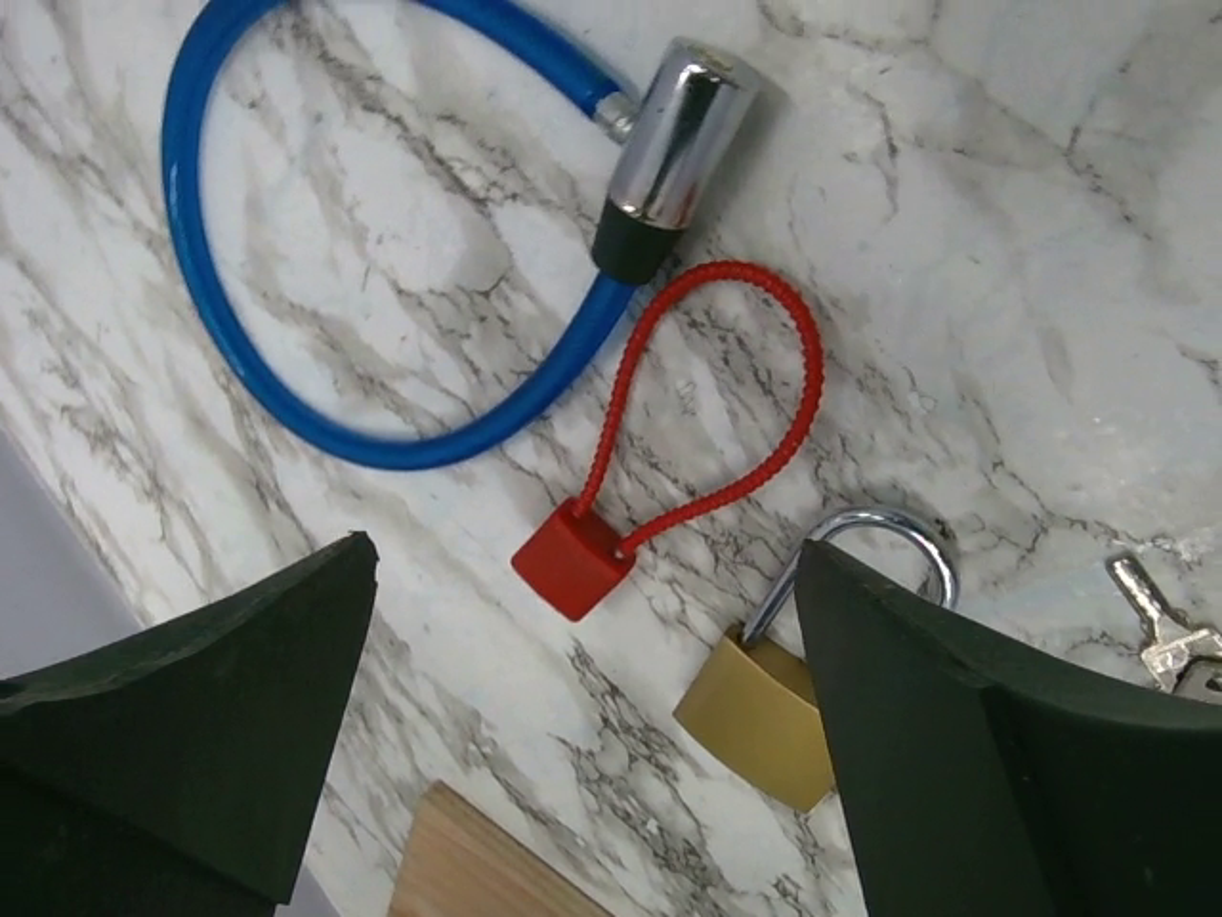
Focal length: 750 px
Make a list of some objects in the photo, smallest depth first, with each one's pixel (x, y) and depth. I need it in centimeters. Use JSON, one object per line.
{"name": "silver key", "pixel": [1182, 656], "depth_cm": 19.2}
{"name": "brass padlock", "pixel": [753, 705], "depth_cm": 24.6}
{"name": "red cable lock", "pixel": [573, 560], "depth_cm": 25.7}
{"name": "wooden board", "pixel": [457, 862], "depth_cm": 37.8}

